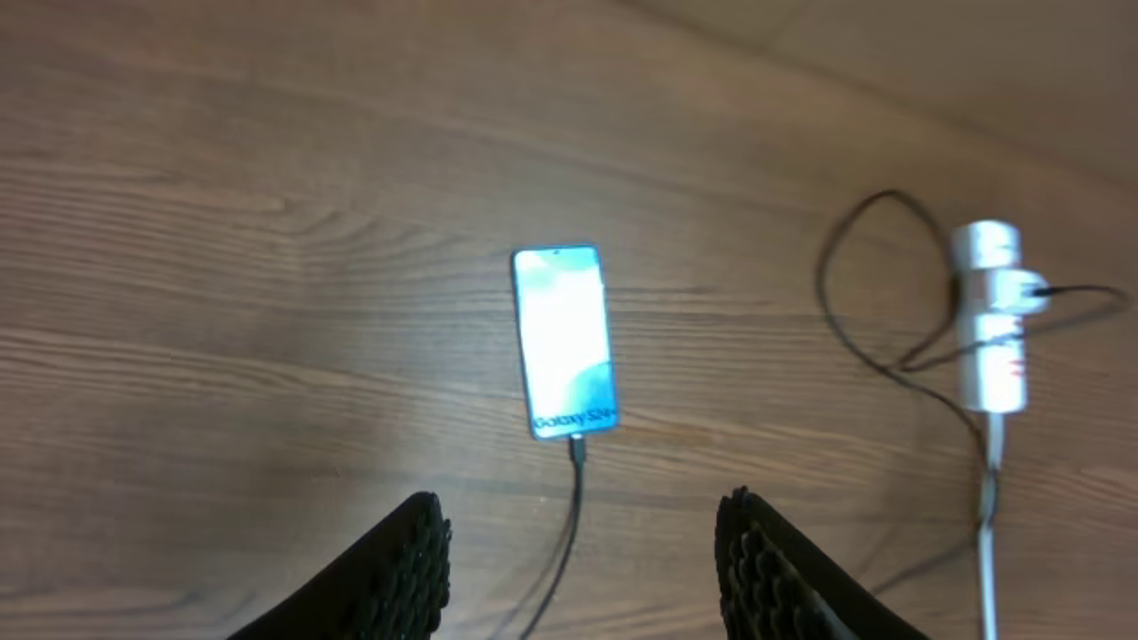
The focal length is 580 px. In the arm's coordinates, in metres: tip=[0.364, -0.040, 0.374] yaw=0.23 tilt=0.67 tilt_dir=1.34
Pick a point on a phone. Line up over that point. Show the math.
Phone: pixel (559, 281)
Spot straight below the gripper: (409, 423)
Offset right in the image ≈ 0.114 m
Offset up in the image ≈ 0.116 m
Image right, in the arm's axes = (cos(yaw), sin(yaw)) = (cos(0.23), sin(0.23)) = (0.974, 0.228)
Image up, in the arm's axes = (-sin(yaw), cos(yaw)) = (-0.228, 0.974)
Move = offset right × image right + offset up × image up = 0.114 × (0.974, 0.228) + 0.116 × (-0.228, 0.974) = (0.085, 0.139) m
Target = tip + move = (0.364, -0.040) + (0.085, 0.139) = (0.449, 0.099) m
Length of the move = √(0.085² + 0.139²) = 0.163 m
Already lined up (within 0.02 m)? 0.163 ≥ 0.02, so no
